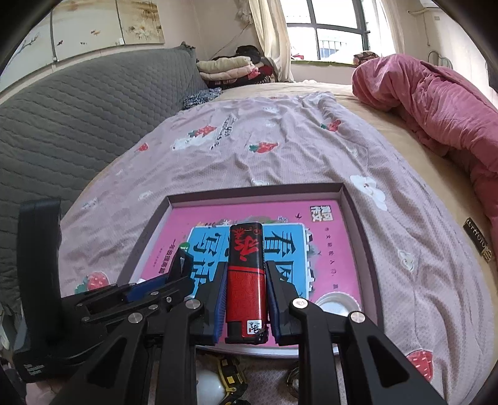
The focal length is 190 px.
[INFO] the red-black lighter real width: 21 mm.
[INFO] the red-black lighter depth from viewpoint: 89 mm.
